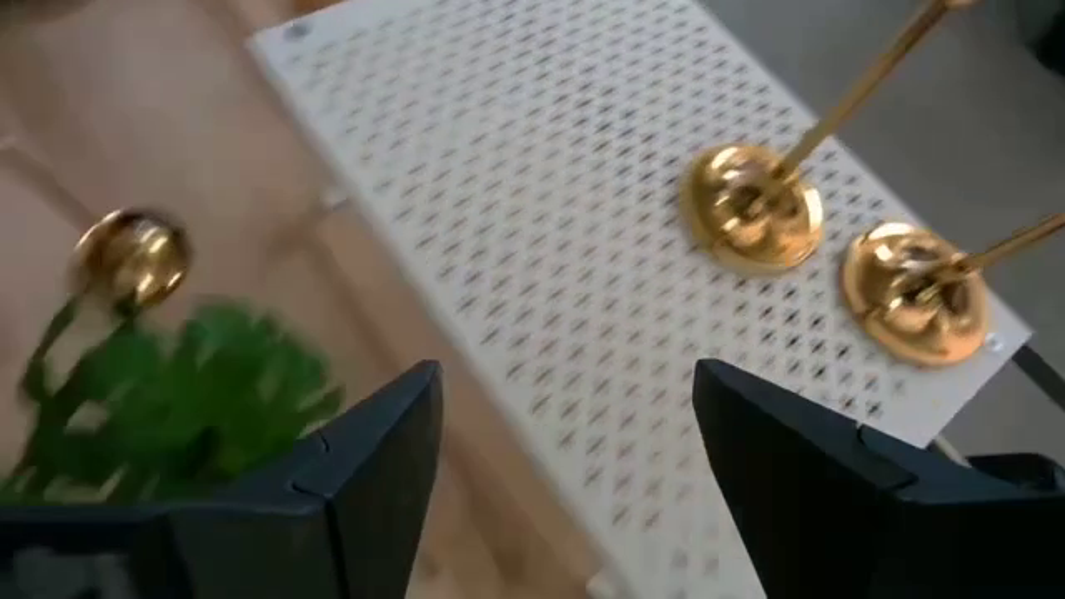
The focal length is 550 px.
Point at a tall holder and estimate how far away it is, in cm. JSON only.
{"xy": [916, 288], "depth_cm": 22.6}
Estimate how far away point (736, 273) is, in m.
0.233
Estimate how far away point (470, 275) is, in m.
0.220
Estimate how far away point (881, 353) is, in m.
0.228
